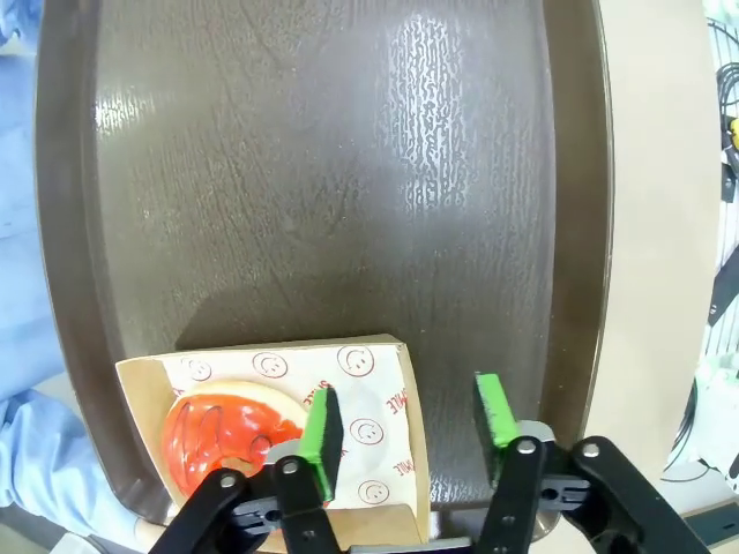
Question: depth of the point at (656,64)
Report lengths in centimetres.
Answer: It's about 33.5 cm away.

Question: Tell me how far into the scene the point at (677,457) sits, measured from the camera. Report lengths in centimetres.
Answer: Close to 59.1 cm.

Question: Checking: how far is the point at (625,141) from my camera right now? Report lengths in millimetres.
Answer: The camera is 362 mm from the point at (625,141).

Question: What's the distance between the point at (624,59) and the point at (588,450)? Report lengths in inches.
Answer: Around 16.9 in.

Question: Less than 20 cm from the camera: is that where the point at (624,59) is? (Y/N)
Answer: N

